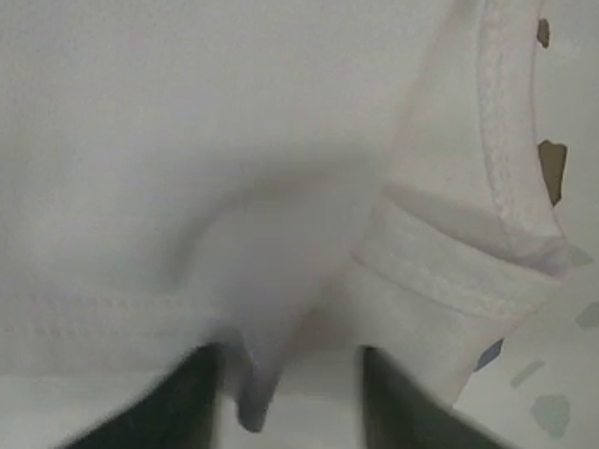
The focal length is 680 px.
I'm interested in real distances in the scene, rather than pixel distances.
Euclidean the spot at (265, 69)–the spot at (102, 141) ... 1.3 inches
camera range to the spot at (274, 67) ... 5.1 inches
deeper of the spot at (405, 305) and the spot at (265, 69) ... the spot at (405, 305)
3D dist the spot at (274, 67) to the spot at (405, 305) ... 2.4 inches
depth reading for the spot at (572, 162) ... 6.2 inches
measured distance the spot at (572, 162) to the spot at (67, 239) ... 4.4 inches
